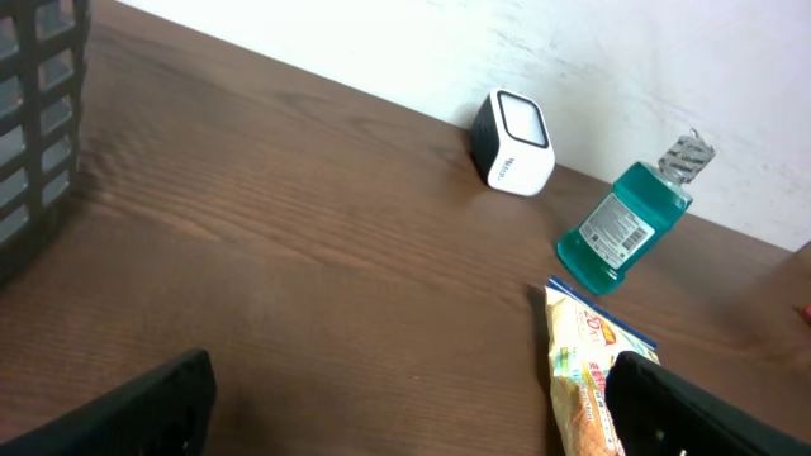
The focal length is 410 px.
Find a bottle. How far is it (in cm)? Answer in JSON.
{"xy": [646, 203], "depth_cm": 38.1}
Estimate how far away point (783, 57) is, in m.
0.601
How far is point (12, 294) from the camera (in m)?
0.215
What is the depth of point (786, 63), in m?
0.608
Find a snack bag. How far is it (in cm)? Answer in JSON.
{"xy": [589, 336], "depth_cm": 32.1}
